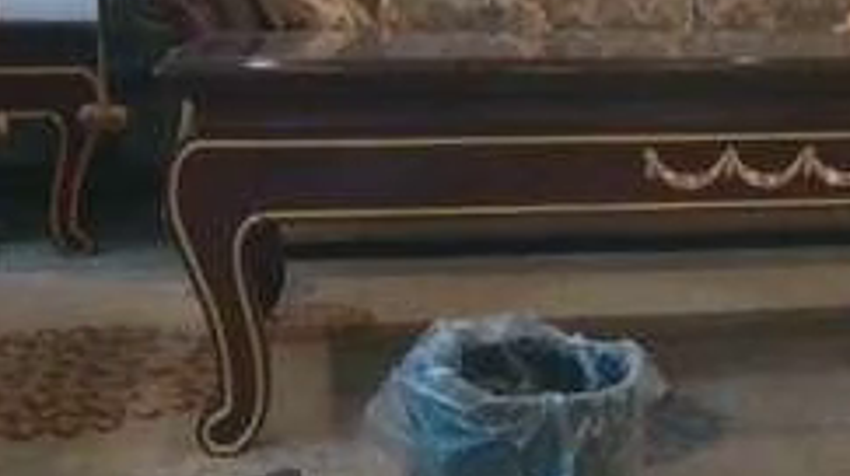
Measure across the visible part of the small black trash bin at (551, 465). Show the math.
Actual span ≈ 21.1 cm
Endpoints: (404, 465), (638, 465)
Span in pixels = 638 − 404 = 234 px
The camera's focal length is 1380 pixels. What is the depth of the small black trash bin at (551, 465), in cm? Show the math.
Distance = focal length × actual span ÷ span in pixels = 1380 × 21.1 ÷ 234 = 124.4 cm
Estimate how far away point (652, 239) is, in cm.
310.8
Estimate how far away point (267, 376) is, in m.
1.818
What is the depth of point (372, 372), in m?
2.170
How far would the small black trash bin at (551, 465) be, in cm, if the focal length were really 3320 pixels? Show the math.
Distance = focal length × actual span ÷ span in pixels = 3320 × 21.1 ÷ 234 = 299.4 cm
